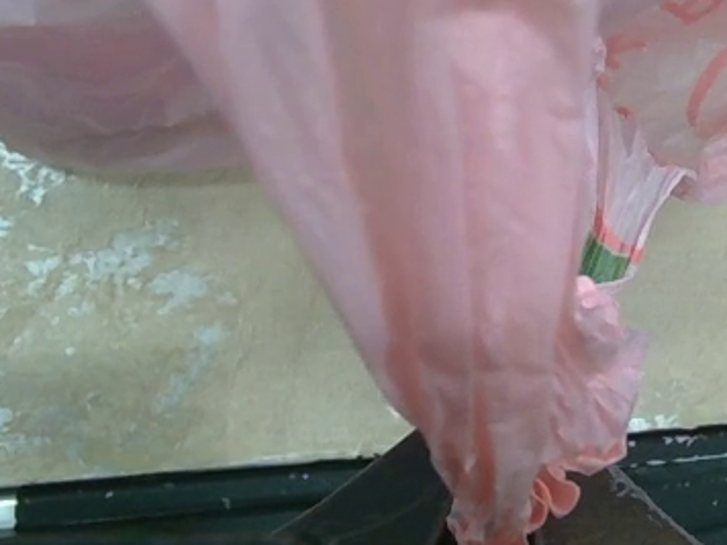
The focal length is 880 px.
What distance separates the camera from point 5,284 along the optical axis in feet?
1.011

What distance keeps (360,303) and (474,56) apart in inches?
0.98

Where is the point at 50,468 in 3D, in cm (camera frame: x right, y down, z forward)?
(-9.7, 6.2, 31.3)

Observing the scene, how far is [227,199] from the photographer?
32.1 cm

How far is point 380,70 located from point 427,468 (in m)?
0.042

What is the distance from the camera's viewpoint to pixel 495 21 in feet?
0.250

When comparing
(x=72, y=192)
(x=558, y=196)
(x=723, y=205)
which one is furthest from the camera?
(x=723, y=205)

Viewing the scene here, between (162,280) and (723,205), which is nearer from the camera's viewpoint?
(162,280)

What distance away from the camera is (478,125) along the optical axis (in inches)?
3.04

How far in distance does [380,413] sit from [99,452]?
93 millimetres

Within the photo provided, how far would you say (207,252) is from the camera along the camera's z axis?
0.320 meters

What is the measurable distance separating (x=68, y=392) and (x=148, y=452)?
0.105ft

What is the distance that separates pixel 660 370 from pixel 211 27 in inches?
12.37

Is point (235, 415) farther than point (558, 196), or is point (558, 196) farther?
point (235, 415)

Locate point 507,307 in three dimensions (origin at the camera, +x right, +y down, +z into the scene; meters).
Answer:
(0.013, 0.003, 0.079)

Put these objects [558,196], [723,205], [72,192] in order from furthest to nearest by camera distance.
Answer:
[723,205] > [72,192] > [558,196]

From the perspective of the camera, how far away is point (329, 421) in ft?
1.087

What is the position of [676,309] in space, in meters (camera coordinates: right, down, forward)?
(0.134, 0.016, 0.360)

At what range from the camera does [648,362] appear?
14.01 inches

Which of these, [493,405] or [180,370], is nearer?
[493,405]

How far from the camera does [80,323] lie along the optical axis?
0.313 metres

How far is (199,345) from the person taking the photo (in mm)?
321

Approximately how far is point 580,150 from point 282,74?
0.028m
